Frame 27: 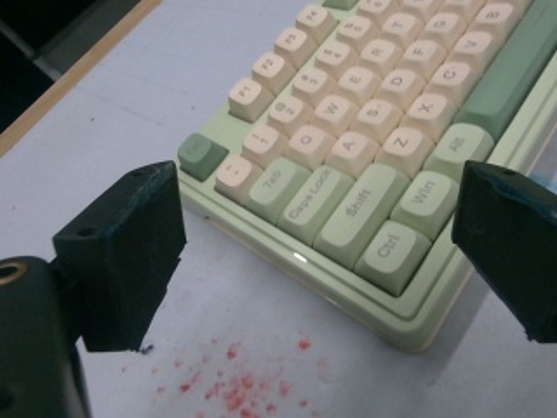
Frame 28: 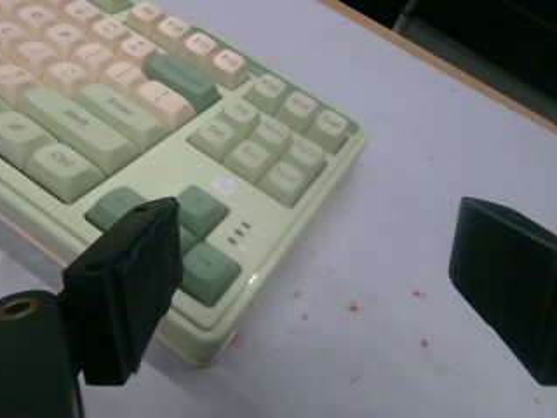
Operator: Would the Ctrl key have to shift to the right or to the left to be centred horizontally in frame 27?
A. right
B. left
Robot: B
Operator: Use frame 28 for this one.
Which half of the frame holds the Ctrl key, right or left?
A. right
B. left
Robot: B
